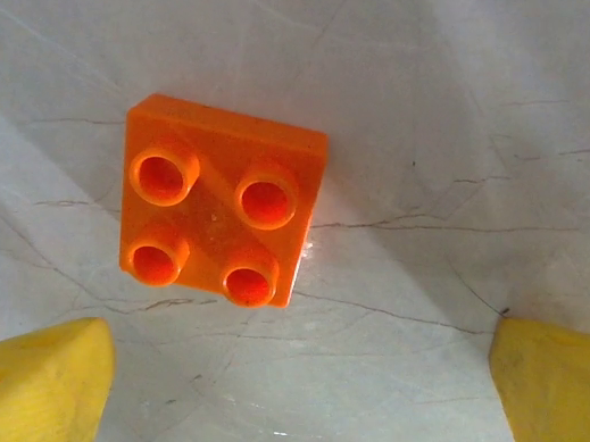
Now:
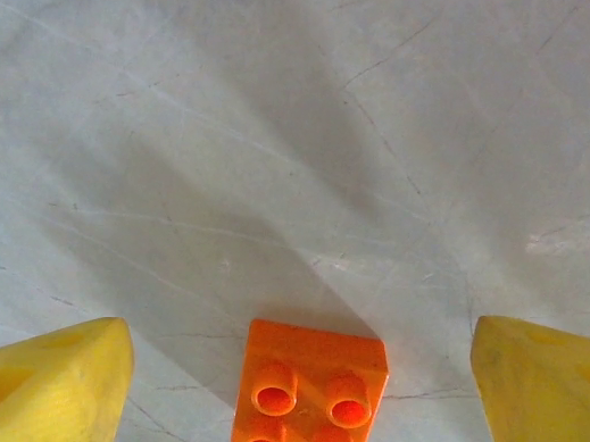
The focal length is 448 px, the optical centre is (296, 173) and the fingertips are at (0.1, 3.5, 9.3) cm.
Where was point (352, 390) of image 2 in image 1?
[272, 172]
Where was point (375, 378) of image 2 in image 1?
[308, 165]
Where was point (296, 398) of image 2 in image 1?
[193, 184]
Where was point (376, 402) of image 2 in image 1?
[311, 199]
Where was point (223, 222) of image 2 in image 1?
out of view
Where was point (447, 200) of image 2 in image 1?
out of view
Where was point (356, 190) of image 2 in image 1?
out of view
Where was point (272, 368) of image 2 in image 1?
[162, 140]
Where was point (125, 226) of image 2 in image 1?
out of view
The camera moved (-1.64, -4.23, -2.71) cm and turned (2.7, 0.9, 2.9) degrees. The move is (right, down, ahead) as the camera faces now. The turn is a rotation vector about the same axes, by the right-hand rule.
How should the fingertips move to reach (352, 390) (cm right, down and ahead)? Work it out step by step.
Same point in image 1: (272, 172)
Lens distortion: small
Without the rotation = (272, 172) rotated by (-2.7, -0.9, -2.9) degrees = (265, 195)
Disparity in y = 195 - 390 = -195 px
Pixels from centre = 195 - 173 = 22 px
Depth = (focal length × move down - pixels from centre × move ahead) / disparity = (448 × (-4.23) - 22 × (-2.71)) / (-195) = (-1895.04 - (-59.62)) / (-195) = -1835.42 / (-195) = 9.4 cm
Right of the camera = (x - centre x) × depth / focal length = (352 - 296) × 9.4 / 448 = 1.2 cm
Down from the camera = (y - centre y) × depth / focal length = (390 - 173) × 9.4 / 448 = 4.6 cm
Offset = (right, down, depth) - fingertips = (1.2, 4.6, 9.4) - (0.1, 3.5, 9.3) = (1.1, 1.1, 0.1) cm
Between the fingers? maybe
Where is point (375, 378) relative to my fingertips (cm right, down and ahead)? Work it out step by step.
Same point in image 1: (308, 165)
Lens distortion: small
Without the rotation = (308, 165) rotated by (-2.7, -0.9, -2.9) degrees = (301, 186)
Disparity in y = 186 - 378 = -192 px
Pixels from centre = 186 - 173 = 13 px
Depth = (focal length × move down - pixels from centre × move ahead) / disparity = (448 × (-4.23) - 13 × (-2.71)) / (-192) = (-1895.04 - (-35.23)) / (-192) = -1859.81 / (-192) = 9.7 cm
Right of the camera = (x - centre x) × depth / focal length = (375 - 296) × 9.7 / 448 = 1.7 cm
Down from the camera = (y - centre y) × depth / focal length = (378 - 173) × 9.7 / 448 = 4.4 cm
Offset = (right, down, depth) - fingertips = (1.7, 4.4, 9.7) - (0.1, 3.5, 9.3) = (1.6, 0.9, 0.4) cm
Between the fingers? maybe
